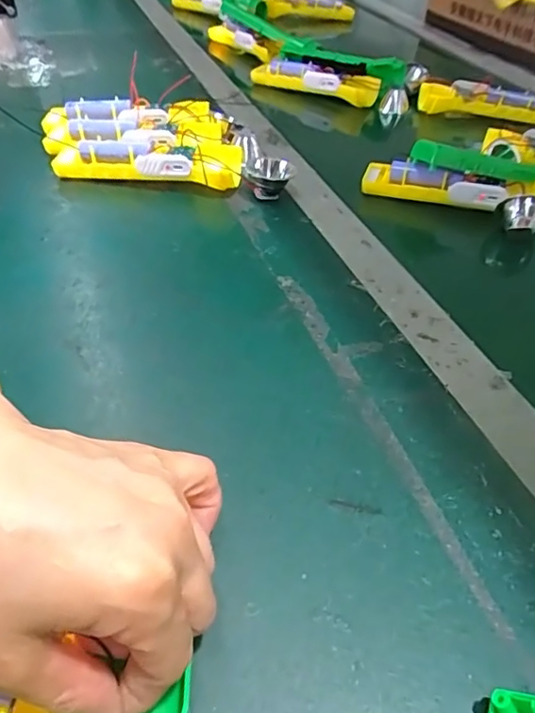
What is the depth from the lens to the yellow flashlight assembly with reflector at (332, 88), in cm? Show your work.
Opposite edges: (261, 64), (407, 109)
True span parallel to the image plane ≈ 19.9 cm
Span in pixels = sqrt((407 - 261)^2 + (109 - 64)^2) = 153 px
Focal length ≈ 540 px
Distance from the camera = focal length * true span / span in pixels = 540 * 19.9 / 153 = 70.2 cm
